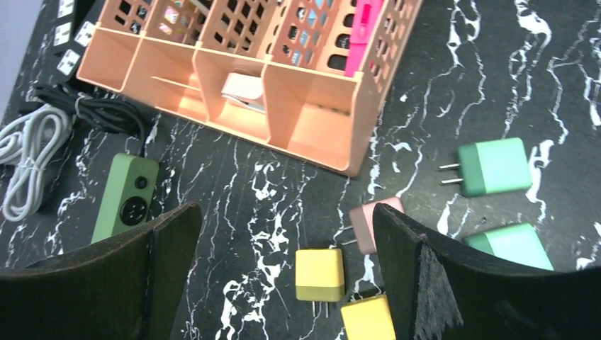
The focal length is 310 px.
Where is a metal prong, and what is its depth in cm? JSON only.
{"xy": [456, 180], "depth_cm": 25.6}
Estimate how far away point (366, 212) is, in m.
0.265
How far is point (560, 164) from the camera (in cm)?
24.0
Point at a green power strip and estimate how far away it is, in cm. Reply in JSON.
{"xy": [134, 170], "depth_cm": 36.3}
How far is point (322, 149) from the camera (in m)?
0.316
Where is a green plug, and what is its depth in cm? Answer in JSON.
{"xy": [493, 166], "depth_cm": 23.5}
